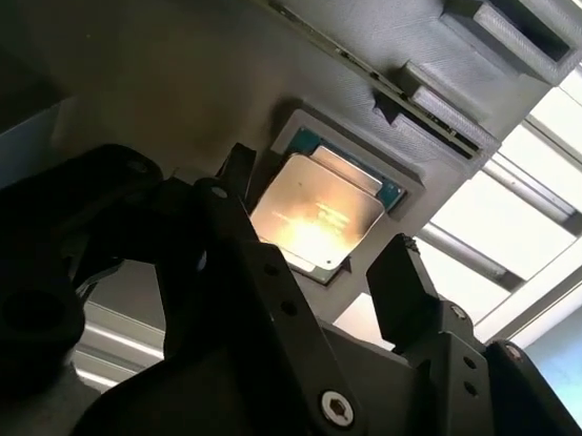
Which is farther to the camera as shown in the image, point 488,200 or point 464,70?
point 488,200

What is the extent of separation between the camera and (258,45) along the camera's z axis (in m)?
0.140

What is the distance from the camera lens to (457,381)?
8.2cm

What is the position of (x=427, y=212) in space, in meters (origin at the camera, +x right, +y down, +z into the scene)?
(0.057, -0.002, 0.172)

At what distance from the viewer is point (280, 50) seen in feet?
0.463

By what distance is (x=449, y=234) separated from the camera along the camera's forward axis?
18.8 centimetres

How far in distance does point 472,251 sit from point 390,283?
0.076 meters

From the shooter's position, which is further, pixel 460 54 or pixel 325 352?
pixel 460 54

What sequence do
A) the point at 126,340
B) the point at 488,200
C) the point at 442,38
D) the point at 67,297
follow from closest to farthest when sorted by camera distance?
the point at 67,297 < the point at 442,38 < the point at 488,200 < the point at 126,340

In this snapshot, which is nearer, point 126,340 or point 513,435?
point 513,435

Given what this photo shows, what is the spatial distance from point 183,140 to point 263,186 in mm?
35

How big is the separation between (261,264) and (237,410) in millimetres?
29

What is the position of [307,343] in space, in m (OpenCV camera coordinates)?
(0.003, 0.022, 0.072)

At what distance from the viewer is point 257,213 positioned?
15.7 centimetres

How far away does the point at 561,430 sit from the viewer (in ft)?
0.277

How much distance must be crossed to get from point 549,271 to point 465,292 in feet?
0.134

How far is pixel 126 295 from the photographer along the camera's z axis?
0.650 ft

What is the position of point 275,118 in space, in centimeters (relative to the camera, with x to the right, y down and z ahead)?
(-0.6, -3.7, 15.3)

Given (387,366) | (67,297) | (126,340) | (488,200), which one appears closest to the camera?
(67,297)

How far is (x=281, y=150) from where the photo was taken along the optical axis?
5.77 inches

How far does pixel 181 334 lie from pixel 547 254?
0.582ft

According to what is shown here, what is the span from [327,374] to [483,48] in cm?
12.3

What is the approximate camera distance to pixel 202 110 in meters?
0.152
